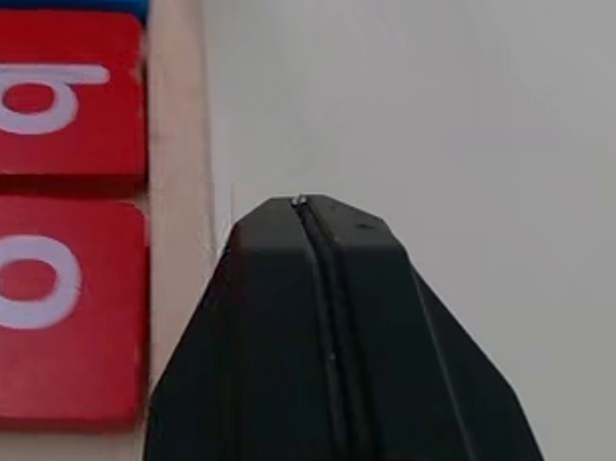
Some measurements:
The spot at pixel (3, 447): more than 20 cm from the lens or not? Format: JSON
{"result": false}
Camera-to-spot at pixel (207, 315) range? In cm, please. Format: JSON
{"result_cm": 8.3}
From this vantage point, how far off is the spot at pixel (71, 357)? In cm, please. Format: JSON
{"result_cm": 10.0}
